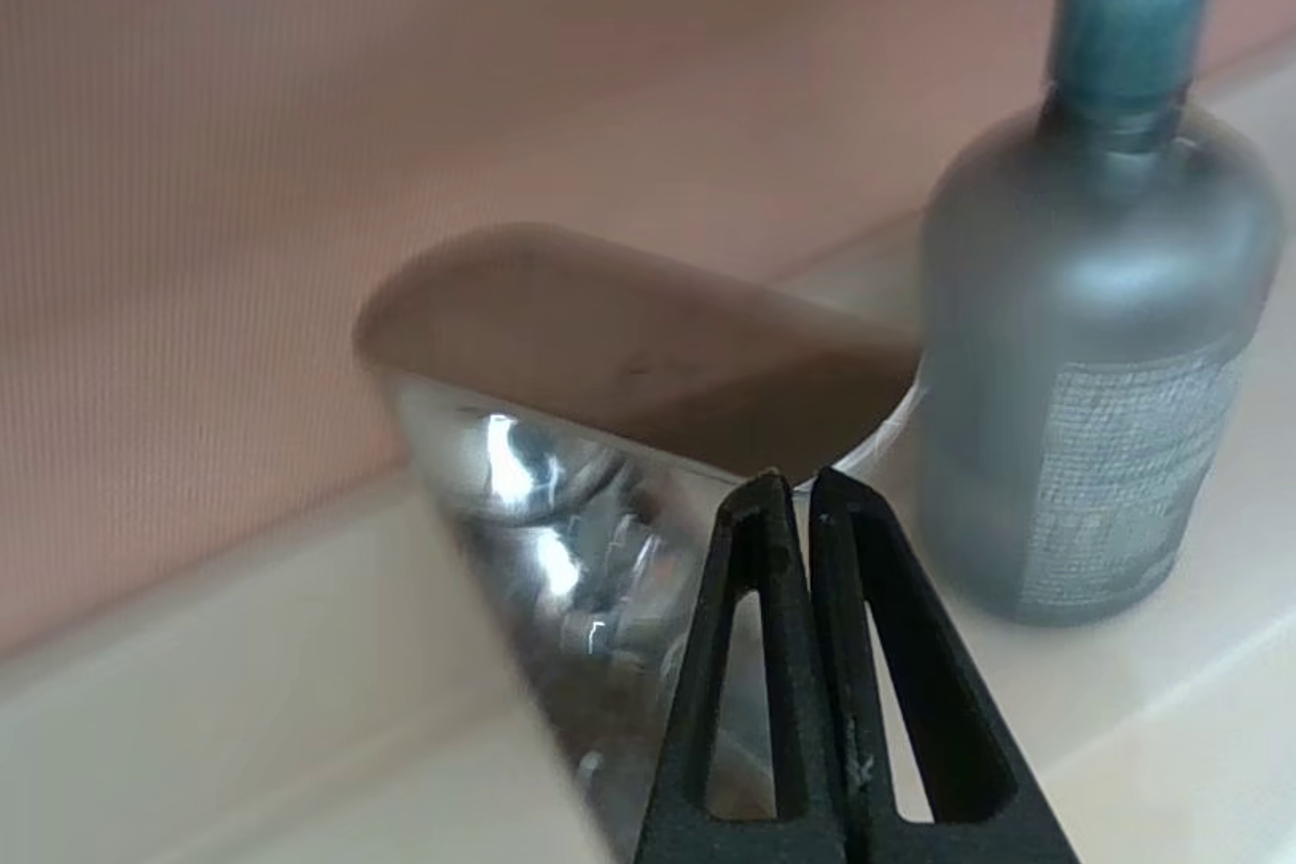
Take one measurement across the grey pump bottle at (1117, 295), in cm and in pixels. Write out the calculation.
Actual size ~ 6.6 cm
Opposite edges: (921, 292), (1267, 299)
Size in the image = sqrt((1267 - 921)**2 + (299 - 292)**2) = 346 px
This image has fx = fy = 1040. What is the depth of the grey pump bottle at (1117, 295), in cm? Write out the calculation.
Distance from the camera = focal length * actual size / size in the image = 1040 * 6.6 / 346 = 19.8 cm
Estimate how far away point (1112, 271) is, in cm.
18.8
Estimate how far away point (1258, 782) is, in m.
0.323
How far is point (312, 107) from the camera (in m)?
0.230
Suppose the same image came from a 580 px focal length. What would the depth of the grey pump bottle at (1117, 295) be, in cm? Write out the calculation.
Distance from the camera = focal length * actual size / size in the image = 580 * 6.6 / 346 = 11.1 cm
